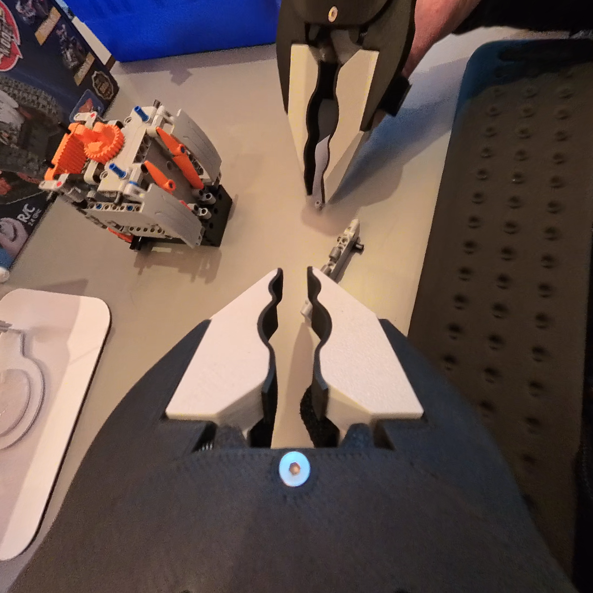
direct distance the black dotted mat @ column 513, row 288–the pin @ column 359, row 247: 11.0 cm
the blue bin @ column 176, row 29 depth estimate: 32.7 cm
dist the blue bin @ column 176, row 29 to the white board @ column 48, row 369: 44.2 cm
